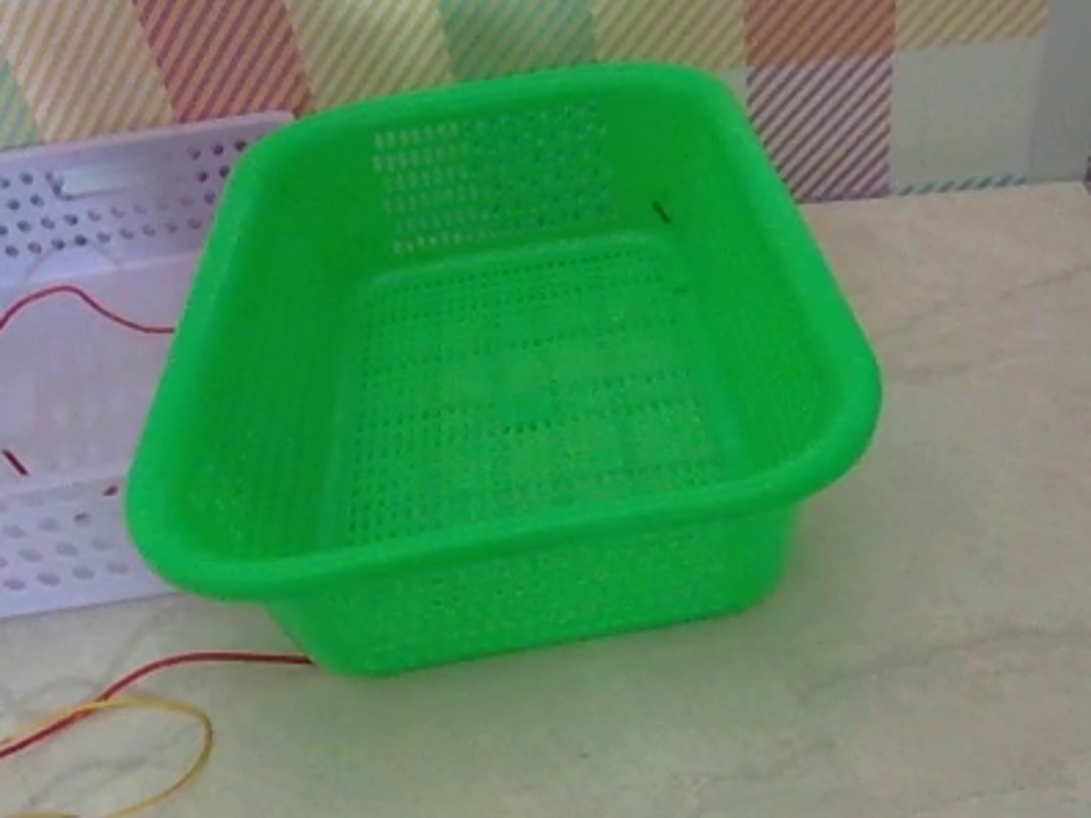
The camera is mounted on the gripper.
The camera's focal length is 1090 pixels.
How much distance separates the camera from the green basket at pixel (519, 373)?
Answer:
About 559 millimetres from the camera.
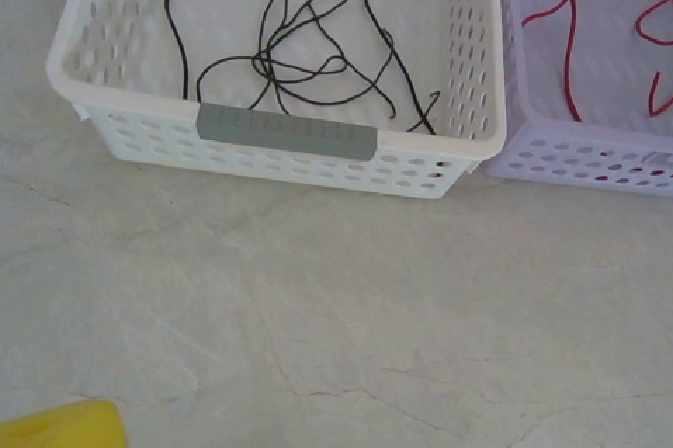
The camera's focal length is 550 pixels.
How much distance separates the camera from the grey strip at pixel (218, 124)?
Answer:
About 240 millimetres from the camera.
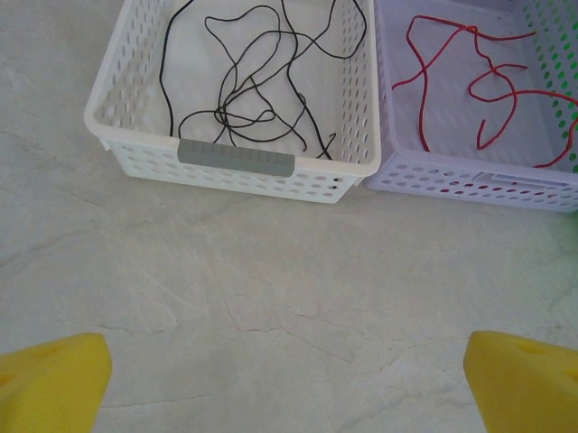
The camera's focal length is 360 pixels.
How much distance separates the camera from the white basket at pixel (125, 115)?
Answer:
About 293 millimetres from the camera.
